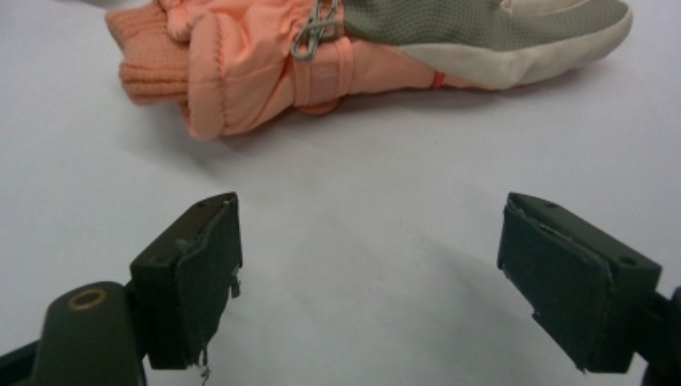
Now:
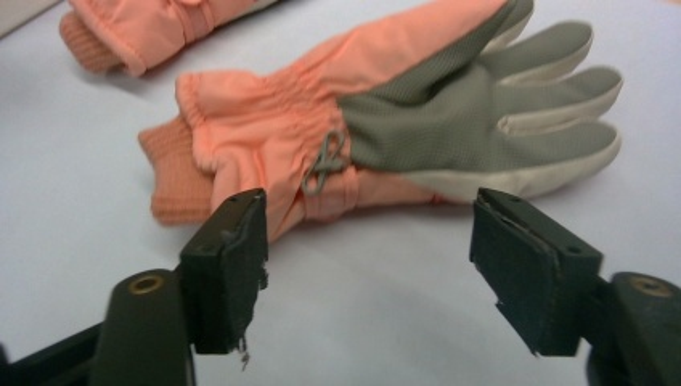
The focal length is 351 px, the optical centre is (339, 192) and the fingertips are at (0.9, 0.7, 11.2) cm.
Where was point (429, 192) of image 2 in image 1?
[430, 70]
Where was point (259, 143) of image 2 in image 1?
[241, 10]
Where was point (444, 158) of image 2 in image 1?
[444, 29]
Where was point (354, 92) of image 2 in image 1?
out of view
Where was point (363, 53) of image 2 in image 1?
out of view
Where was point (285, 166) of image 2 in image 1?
[271, 27]
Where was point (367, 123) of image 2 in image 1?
out of view
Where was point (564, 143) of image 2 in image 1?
[572, 20]
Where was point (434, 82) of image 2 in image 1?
out of view
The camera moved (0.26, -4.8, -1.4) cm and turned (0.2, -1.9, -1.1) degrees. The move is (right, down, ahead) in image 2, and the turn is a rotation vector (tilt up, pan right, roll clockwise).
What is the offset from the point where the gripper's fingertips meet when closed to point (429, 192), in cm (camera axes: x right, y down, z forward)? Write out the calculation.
In image 1: (430, 70)
Lens distortion: small
Without the rotation = (430, 70) rotated by (-0.2, 1.9, 1.1) degrees = (445, 72)
Disparity in y = 72 - 192 = -120 px
Pixels from centre = 72 - 192 = -120 px
Depth = (focal length * move down - pixels from centre * move ahead) / disparity = (351 * (-4.8) - (-120) * (-1.4)) / (-120) = (-1684.8 - 168) / (-120) = -1852.8 / (-120) = 15.4 cm
Right of the camera = (x - centre x) * depth / focal length = (429 - 339) * 15.4 / 351 = 3.9 cm
Down from the camera = (y - centre y) * depth / focal length = (192 - 192) * 15.4 / 351 = 0.0 cm
From the fingertips = (right, down, depth) - fingertips = (3.9, 0.0, 15.4) - (0.9, 0.7, 11.2) = (3.0, -0.7, 4.2) cm
Between the fingers? no
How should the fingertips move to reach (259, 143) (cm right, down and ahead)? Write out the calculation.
In image 1: (241, 10)
Lens distortion: small
Without the rotation = (241, 10) rotated by (-0.2, 1.9, 1.1) degrees = (257, 11)
Disparity in y = 11 - 143 = -132 px
Pixels from centre = 11 - 192 = -181 px
Depth = (focal length * move down - pixels from centre * move ahead) / disparity = (351 * (-4.8) - (-181) * (-1.4)) / (-132) = (-1684.8 - 253.4) / (-132) = -1938.2 / (-132) = 14.7 cm
Right of the camera = (x - centre x) * depth / focal length = (259 - 339) * 14.7 / 351 = -3.4 cm
Down from the camera = (y - centre y) * depth / focal length = (143 - 192) * 14.7 / 351 = -2.1 cm
From the fingertips = (right, down, depth) - fingertips = (-3.4, -2.1, 14.7) - (0.9, 0.7, 11.2) = (-4.3, -2.8, 3.5) cm
Between the fingers? no
